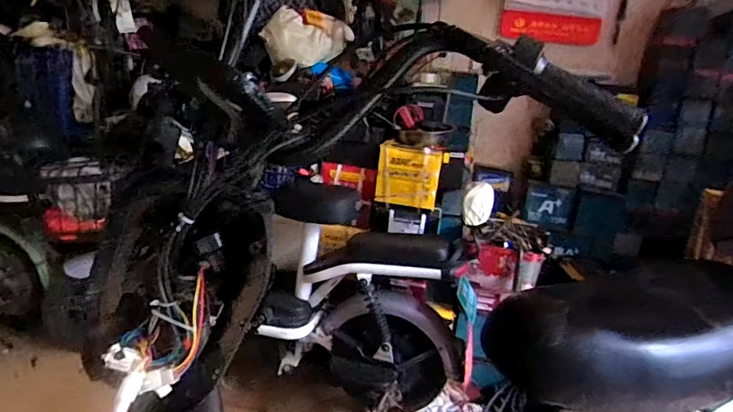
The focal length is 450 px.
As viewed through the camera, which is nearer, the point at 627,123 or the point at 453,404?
the point at 453,404

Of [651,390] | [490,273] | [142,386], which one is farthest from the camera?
[490,273]

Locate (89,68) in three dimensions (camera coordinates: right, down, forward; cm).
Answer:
(-93.9, -46.8, 151.4)

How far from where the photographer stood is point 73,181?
126.9 cm

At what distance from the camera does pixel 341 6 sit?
173.6 cm

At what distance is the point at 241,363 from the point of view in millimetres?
1340

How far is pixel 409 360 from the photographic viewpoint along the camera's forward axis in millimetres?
1296

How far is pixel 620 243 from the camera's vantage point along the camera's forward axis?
175.8 cm

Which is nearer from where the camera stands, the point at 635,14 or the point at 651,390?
the point at 651,390

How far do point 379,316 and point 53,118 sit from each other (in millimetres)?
1275

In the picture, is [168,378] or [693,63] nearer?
[168,378]

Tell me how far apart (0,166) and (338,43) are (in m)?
1.200

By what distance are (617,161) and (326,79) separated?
1224 mm

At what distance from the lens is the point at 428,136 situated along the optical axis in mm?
1439

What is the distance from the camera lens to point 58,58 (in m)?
1.472

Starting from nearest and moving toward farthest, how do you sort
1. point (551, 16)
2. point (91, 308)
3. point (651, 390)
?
1. point (91, 308)
2. point (651, 390)
3. point (551, 16)

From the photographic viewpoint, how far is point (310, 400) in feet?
4.562

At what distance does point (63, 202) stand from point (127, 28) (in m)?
0.647

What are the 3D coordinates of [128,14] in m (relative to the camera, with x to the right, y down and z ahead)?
(-0.804, -0.648, 1.508)

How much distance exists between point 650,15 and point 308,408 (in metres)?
1.733

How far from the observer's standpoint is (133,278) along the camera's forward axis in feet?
1.603

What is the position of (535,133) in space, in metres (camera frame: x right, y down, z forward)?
(0.654, -0.282, 1.718)

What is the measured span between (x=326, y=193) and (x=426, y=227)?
370 millimetres
